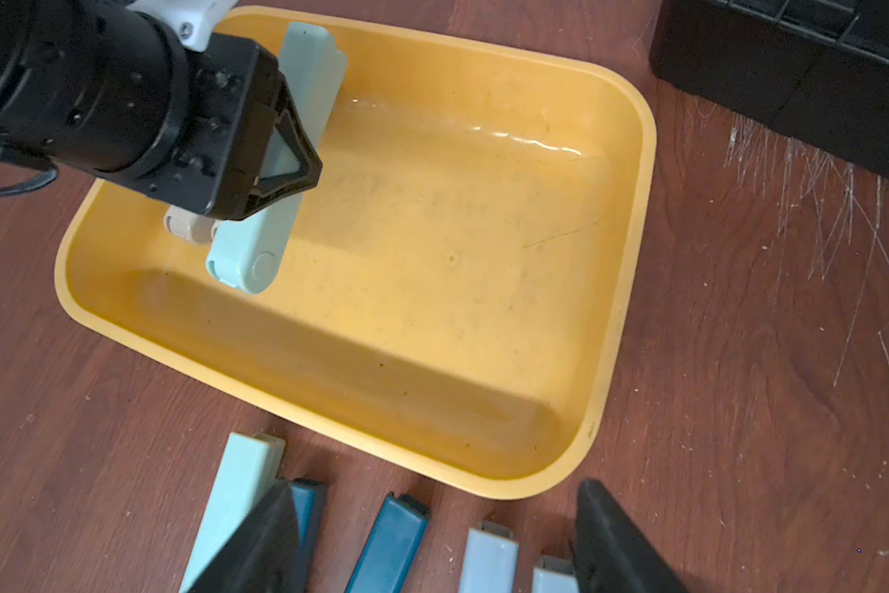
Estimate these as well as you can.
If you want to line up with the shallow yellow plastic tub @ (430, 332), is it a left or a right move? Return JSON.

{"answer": "left"}

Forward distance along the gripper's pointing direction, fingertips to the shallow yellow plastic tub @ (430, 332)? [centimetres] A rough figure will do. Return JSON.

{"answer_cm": 21}

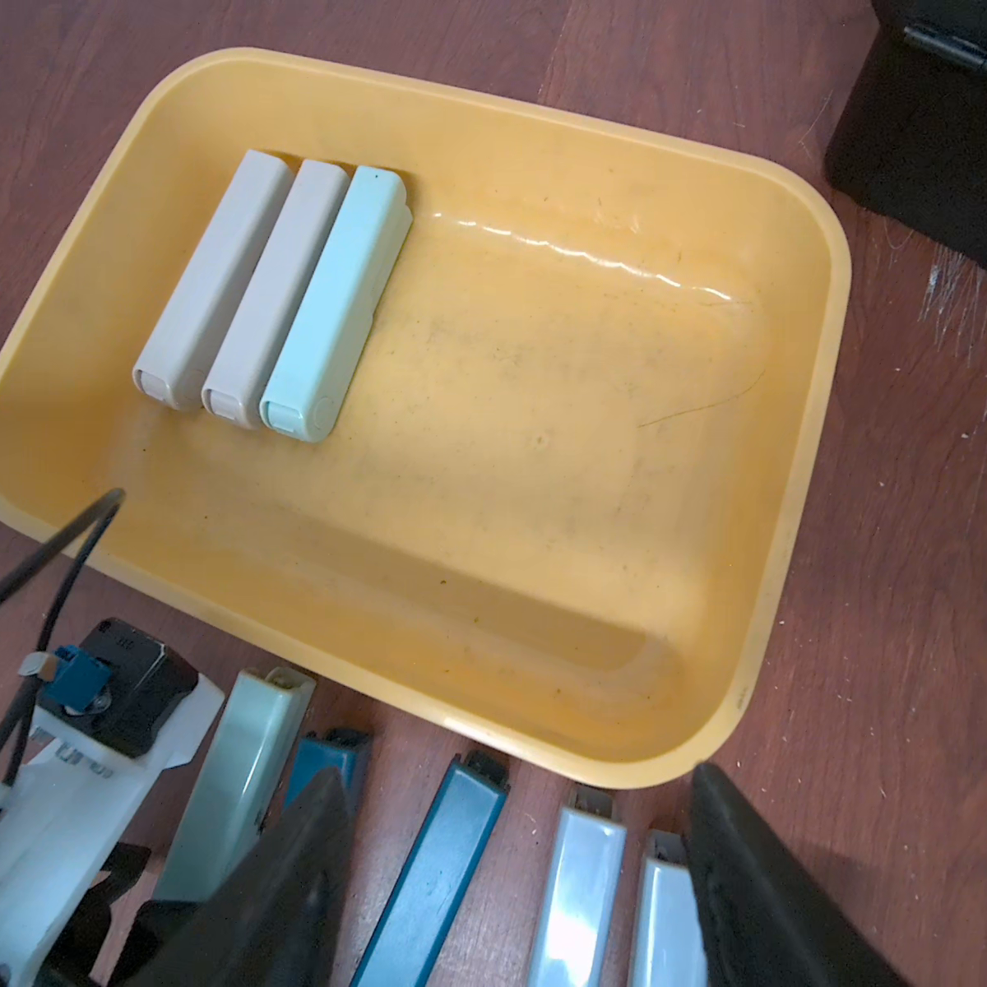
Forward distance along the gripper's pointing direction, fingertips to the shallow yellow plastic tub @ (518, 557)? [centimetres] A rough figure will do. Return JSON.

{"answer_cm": 17}

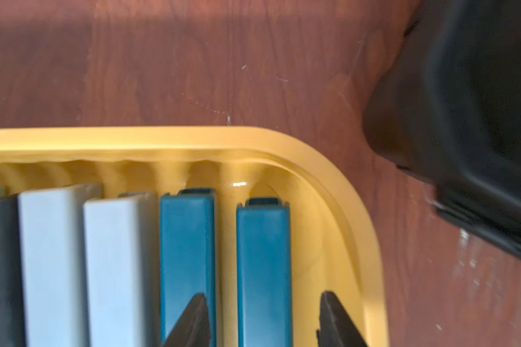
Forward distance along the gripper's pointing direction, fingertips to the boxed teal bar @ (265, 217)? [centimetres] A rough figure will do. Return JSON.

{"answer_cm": 6}

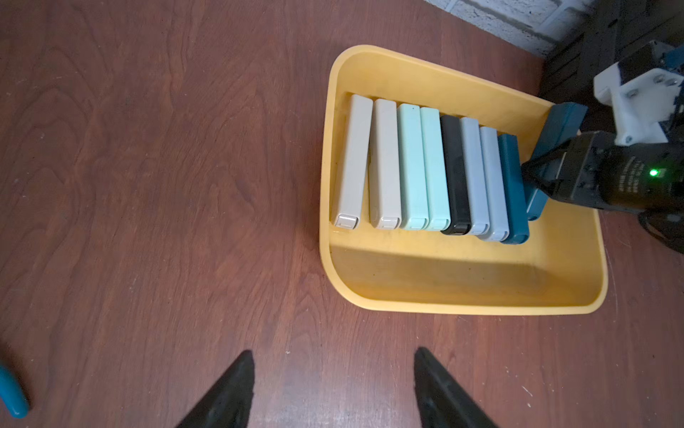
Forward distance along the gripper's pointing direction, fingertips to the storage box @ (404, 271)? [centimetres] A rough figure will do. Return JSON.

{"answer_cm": 16}

